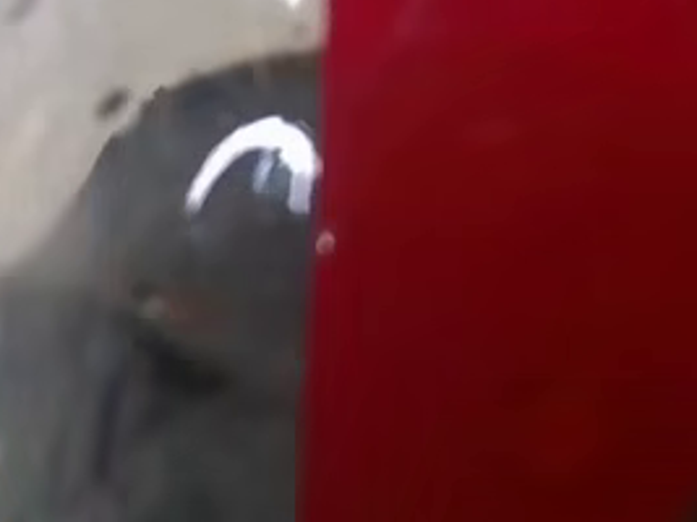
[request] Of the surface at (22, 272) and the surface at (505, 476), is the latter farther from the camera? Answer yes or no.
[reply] No.
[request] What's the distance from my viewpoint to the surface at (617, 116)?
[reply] 82 mm.
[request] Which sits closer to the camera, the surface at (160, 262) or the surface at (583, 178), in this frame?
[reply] The surface at (583, 178).
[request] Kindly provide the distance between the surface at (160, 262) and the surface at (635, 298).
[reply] 46 mm.
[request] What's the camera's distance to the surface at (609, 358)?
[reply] 71 mm.
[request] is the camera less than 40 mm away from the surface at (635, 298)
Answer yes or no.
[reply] No.
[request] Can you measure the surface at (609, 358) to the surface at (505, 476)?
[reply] 11 mm.
